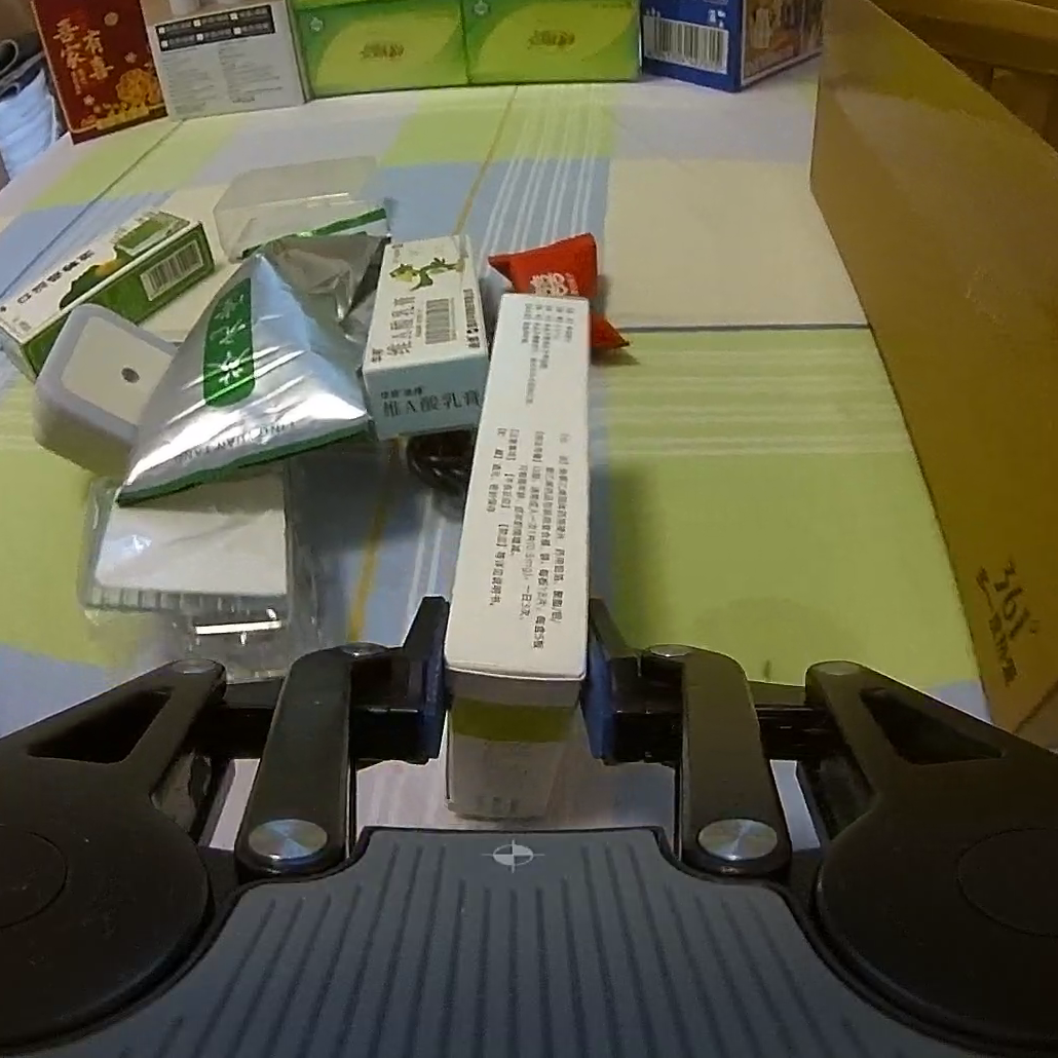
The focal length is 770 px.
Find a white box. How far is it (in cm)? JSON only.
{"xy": [516, 633], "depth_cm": 10.9}
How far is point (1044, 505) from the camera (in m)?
0.156
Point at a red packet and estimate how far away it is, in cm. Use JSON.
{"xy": [88, 12], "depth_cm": 50.0}
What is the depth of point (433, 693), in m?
0.096
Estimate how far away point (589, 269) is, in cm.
32.0
